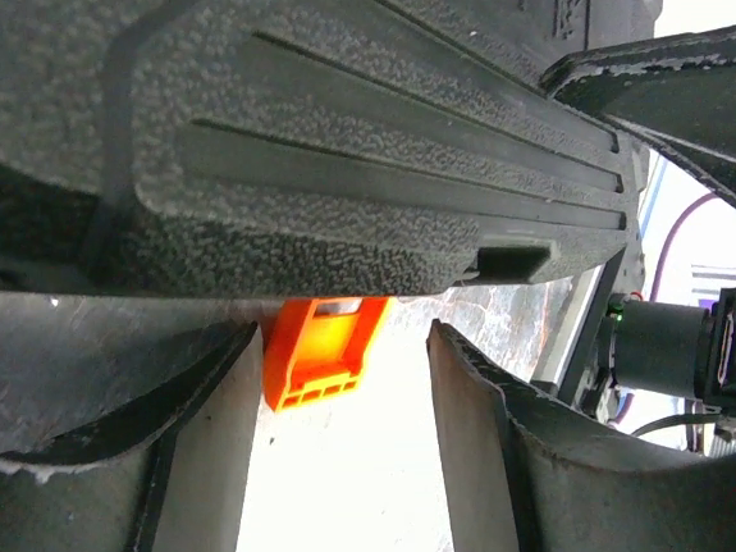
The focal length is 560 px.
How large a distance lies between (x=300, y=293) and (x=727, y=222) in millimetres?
715

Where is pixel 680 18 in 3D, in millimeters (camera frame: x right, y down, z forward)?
(280, -231, 498)

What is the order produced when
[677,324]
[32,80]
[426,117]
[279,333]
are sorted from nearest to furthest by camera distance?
1. [32,80]
2. [426,117]
3. [279,333]
4. [677,324]

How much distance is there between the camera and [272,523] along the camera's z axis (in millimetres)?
165

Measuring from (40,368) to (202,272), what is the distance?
68 millimetres

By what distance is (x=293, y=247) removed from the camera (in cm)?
7.2

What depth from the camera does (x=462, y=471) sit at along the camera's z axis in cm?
10.4

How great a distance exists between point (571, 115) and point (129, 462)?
0.14 m

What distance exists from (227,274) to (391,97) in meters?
0.04

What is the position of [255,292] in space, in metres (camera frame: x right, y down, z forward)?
(-0.014, 0.002, 0.071)

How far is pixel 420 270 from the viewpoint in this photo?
3.77 inches

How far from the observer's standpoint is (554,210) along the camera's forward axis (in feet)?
0.46

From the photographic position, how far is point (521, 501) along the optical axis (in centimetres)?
7.0

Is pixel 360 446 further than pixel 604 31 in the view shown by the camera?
Yes

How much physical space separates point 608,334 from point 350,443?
0.826 feet

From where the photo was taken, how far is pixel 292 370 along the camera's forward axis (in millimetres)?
157

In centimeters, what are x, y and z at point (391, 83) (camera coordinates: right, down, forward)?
(0.3, -2.9, 8.4)

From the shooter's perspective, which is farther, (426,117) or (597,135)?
(597,135)

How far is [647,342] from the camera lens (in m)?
0.37

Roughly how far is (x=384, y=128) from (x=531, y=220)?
5.7 cm

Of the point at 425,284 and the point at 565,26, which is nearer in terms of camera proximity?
the point at 425,284

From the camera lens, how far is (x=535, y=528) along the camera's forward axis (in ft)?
0.21

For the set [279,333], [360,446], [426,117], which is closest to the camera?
[426,117]
